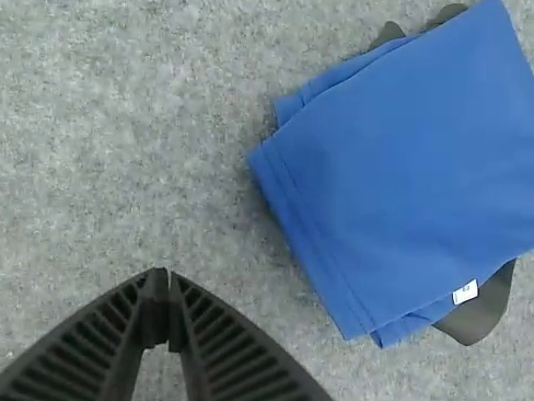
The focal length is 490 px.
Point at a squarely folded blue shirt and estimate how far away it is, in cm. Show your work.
Location: (408, 170)
Edges: (360, 55), (479, 284)
Size in pixels = √((479 − 360)² + (284 − 55)²) = 258 px
Real size ≈ 14.4 cm
Distance from the camera = focal length × real size ÷ size in pixels = 490 × 14.4 ÷ 258 = 27.3 cm
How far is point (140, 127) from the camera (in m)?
0.28
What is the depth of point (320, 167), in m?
0.27
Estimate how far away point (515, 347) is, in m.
0.32
